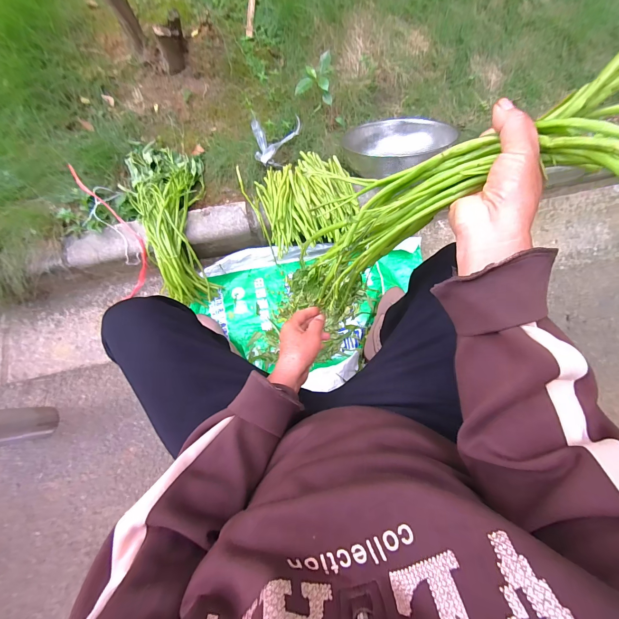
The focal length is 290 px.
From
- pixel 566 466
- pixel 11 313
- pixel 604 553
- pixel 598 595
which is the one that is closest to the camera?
pixel 598 595

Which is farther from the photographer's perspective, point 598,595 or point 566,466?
point 566,466

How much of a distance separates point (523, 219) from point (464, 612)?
25.9 centimetres

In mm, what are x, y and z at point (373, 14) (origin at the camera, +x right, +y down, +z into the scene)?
(238, -1089, 1082)

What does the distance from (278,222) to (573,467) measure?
0.721 m

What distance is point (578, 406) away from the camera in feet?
0.746

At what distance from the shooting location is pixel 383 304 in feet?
2.796

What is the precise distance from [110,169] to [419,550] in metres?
1.114

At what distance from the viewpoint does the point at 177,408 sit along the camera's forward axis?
0.411 m

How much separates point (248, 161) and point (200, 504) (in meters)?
0.899

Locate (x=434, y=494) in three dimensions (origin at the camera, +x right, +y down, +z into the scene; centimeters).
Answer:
(8.1, 11.9, 18.9)

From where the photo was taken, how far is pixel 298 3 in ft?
3.513

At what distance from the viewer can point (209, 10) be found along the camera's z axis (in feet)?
3.577

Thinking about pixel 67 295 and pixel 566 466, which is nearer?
pixel 566 466

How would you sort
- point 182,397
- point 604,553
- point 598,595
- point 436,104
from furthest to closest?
point 436,104 → point 182,397 → point 604,553 → point 598,595

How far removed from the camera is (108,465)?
31.03 inches

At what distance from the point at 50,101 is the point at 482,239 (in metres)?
1.374

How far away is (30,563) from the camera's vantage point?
763 millimetres

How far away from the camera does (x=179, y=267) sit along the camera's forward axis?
764mm

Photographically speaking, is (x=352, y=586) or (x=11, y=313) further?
(x=11, y=313)

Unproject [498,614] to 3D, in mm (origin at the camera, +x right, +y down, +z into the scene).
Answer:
(95, 152, 146)

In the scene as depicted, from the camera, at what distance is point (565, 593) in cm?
13.3

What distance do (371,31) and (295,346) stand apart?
4.198 ft
